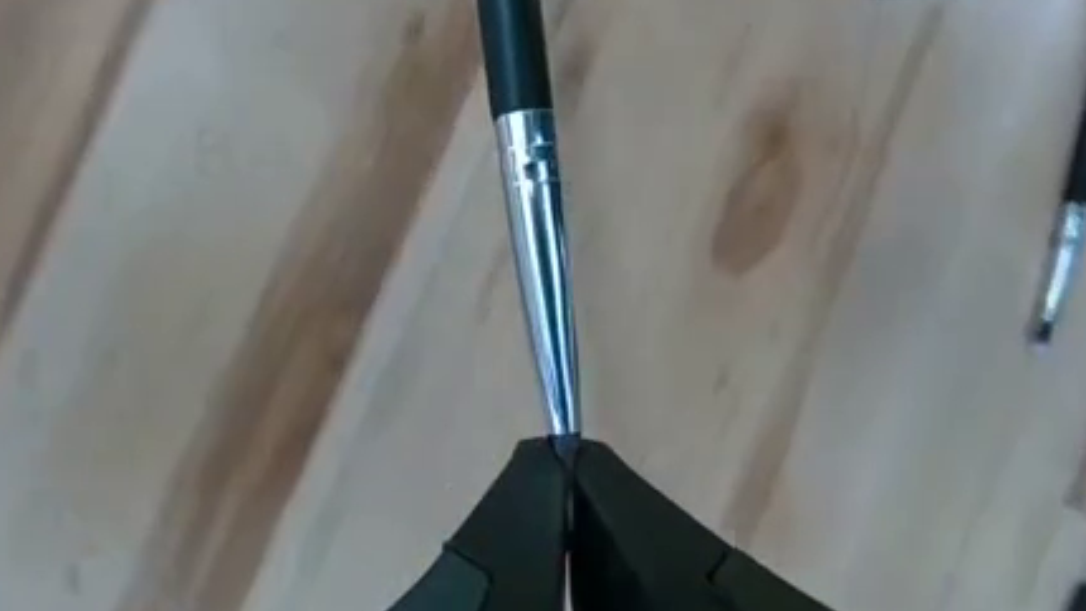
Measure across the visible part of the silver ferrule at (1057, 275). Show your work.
Actual size ≈ 3.6 cm
Endpoints: (1039, 336), (1079, 203)
Apparent size = √((1079 - 1039)² + (336 - 203)²) = 139 px
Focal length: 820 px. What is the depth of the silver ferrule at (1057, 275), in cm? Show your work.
Depth = focal length · actual size / apparent size = 820 · 3.6 / 139 = 21.2 cm
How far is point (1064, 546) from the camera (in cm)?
24.1
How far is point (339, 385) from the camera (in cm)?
12.4
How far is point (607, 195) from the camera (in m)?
0.143
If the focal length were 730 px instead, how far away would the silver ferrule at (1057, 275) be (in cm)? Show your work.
Depth = focal length · actual size / apparent size = 730 · 3.6 / 139 = 18.9 cm
